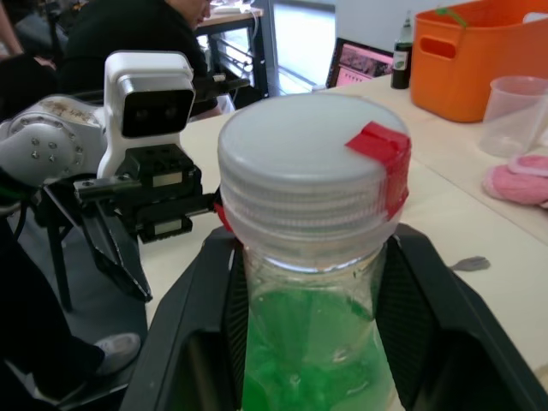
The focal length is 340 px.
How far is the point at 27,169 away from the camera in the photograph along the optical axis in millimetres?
252

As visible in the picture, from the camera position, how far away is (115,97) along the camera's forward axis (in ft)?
0.606

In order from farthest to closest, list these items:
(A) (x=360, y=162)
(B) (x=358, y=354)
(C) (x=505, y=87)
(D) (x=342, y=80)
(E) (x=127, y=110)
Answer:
(D) (x=342, y=80)
(C) (x=505, y=87)
(E) (x=127, y=110)
(B) (x=358, y=354)
(A) (x=360, y=162)

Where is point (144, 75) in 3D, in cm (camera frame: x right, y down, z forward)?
(-7.1, -6.9, 18.2)

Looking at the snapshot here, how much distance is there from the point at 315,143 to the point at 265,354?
5.8 cm

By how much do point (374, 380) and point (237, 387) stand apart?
43mm

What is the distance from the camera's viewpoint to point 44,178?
0.261 meters

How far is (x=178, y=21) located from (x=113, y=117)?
826 millimetres

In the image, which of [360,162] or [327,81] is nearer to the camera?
[360,162]

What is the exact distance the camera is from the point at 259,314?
0.268 ft

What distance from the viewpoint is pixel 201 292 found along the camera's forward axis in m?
0.063

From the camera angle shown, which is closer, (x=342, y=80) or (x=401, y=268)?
(x=401, y=268)

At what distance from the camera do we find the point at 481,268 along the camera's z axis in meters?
0.326

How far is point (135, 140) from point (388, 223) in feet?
0.607

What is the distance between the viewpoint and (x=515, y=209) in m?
0.386

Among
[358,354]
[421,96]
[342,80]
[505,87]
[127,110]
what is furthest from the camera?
[342,80]

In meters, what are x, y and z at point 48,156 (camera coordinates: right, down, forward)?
(-0.170, -0.035, 0.250)

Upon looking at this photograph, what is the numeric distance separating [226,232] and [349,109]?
0.041m

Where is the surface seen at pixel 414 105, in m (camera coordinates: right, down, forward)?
(0.271, -0.187, 0.647)

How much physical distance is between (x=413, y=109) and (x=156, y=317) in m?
0.674

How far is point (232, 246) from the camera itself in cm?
7.5

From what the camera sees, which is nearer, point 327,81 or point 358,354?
point 358,354

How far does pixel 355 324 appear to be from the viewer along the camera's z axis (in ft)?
0.257
